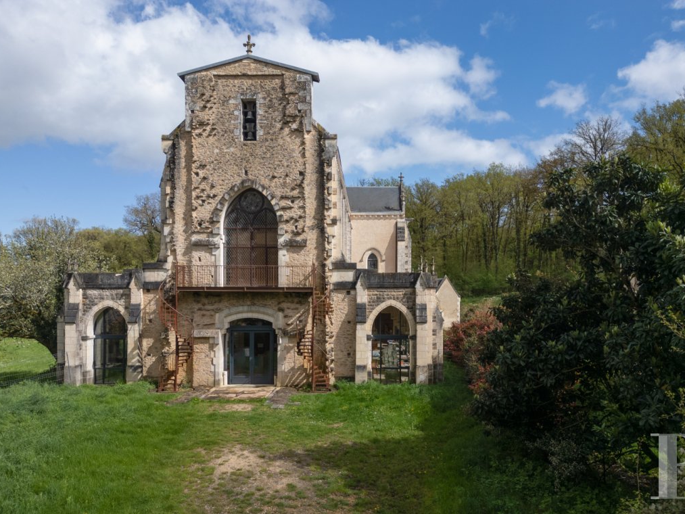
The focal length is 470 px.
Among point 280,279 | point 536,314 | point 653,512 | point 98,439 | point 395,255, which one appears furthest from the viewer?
point 395,255

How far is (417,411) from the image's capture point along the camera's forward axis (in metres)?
12.9

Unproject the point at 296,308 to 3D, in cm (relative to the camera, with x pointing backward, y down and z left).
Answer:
(-1609, 174, 157)

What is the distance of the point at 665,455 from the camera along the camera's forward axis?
5390 mm

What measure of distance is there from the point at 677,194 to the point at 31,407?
1403 cm

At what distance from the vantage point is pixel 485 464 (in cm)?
883

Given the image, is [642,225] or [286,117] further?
[286,117]

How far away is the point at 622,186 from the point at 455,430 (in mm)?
6670

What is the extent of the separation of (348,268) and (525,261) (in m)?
27.4

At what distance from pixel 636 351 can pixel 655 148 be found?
23.4 meters

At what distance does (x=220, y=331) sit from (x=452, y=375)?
28.8 ft

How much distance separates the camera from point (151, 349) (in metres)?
16.3

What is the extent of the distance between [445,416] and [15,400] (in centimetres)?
1112

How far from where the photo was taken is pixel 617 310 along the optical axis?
6856 mm

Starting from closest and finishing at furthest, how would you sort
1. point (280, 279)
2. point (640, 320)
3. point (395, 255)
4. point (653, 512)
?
1. point (653, 512)
2. point (640, 320)
3. point (280, 279)
4. point (395, 255)

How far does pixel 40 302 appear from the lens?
59.2 feet

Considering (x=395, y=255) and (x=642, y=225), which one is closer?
(x=642, y=225)

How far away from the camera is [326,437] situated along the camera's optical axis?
11.1 metres

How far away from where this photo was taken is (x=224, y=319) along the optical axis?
52.9ft

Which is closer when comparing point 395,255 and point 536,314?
point 536,314

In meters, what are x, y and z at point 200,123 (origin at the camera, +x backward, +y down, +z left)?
(-16.47, -4.64, 4.93)

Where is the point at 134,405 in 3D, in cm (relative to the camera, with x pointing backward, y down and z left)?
(-1275, 398, 558)

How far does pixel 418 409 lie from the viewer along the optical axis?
13081mm
